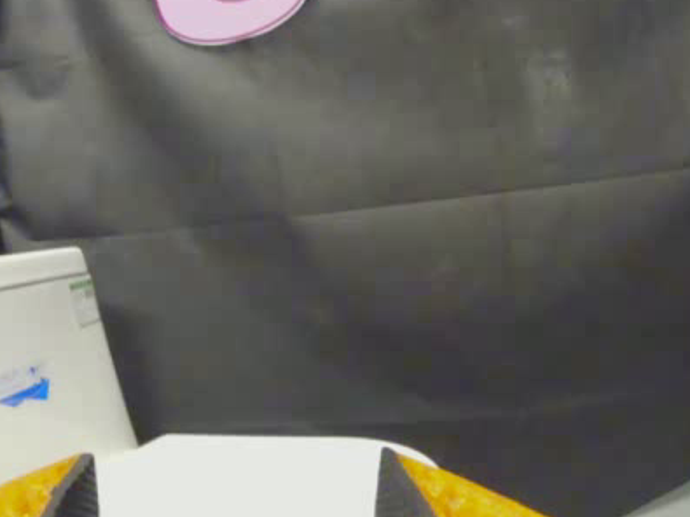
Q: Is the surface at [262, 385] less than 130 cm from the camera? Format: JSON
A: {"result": true}
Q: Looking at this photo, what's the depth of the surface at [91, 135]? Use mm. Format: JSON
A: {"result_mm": 834}
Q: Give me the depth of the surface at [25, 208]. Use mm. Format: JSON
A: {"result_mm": 831}
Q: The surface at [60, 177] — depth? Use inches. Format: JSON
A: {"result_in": 32.9}
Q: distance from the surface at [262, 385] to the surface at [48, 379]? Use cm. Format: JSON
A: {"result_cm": 34.0}
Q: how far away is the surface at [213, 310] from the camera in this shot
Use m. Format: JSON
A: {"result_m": 0.832}
